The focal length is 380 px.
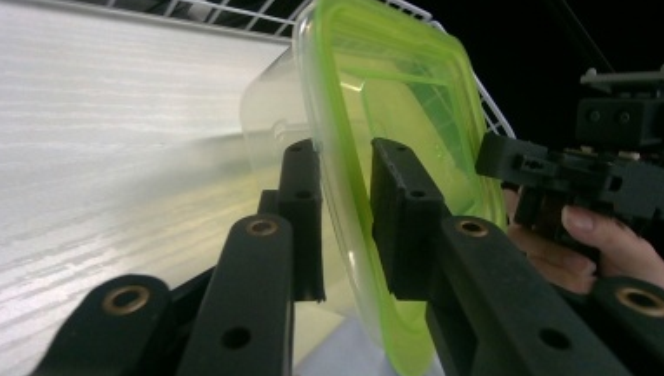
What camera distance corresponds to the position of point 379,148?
0.363 feet

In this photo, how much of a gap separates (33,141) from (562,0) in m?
1.067

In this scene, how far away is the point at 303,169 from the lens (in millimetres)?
100

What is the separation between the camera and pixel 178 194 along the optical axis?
0.343 meters

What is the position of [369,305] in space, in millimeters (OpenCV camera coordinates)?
(12, 38, 125)

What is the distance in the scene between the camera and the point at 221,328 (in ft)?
0.171

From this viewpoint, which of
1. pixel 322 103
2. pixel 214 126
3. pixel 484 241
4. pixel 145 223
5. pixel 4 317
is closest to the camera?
pixel 484 241

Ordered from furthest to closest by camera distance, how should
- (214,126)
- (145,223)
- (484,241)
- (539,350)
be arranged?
(214,126), (145,223), (484,241), (539,350)

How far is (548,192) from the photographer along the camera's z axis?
0.828 ft

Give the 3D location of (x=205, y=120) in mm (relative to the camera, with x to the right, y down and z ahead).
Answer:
(-136, -72, 402)

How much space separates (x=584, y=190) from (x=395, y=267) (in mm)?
174

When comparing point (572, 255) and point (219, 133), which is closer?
point (572, 255)

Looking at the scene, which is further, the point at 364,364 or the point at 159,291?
the point at 364,364

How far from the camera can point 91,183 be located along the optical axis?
11.44 inches

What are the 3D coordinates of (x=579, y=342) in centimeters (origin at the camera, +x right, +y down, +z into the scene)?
(3.2, 2.0, 5.0)

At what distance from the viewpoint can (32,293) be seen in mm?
234

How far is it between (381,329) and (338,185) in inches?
1.95

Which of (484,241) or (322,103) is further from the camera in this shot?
(322,103)

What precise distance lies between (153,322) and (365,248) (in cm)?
7.2

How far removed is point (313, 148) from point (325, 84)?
21 millimetres

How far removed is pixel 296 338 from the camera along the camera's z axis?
0.380 meters

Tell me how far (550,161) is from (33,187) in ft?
1.113

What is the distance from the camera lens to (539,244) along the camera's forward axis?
10.16 inches
